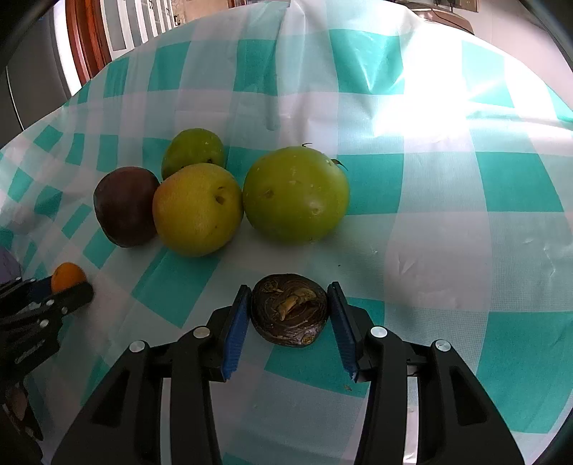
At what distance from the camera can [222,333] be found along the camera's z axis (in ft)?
0.256

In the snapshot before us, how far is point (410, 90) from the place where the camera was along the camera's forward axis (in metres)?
0.117

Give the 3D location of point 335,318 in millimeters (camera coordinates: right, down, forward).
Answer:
(22, 37, 96)

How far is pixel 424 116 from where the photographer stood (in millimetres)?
122

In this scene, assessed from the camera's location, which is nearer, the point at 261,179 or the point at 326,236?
the point at 261,179

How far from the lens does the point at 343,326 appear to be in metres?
0.084

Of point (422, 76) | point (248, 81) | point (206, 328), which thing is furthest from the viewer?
point (248, 81)

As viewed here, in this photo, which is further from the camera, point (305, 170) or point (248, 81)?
point (248, 81)

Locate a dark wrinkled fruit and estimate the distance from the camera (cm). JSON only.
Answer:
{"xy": [289, 315], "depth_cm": 9.9}

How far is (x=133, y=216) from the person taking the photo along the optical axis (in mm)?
123

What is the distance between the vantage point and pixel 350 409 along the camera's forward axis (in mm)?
82

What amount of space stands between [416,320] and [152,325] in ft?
0.503

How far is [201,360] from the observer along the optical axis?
0.210 ft

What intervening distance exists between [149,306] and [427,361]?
0.526 feet

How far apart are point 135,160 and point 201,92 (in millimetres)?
124

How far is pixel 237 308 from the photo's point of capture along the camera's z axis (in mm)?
95

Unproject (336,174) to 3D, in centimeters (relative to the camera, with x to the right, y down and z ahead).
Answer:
(2.8, -3.7, 12.2)

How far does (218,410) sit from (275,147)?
202 mm
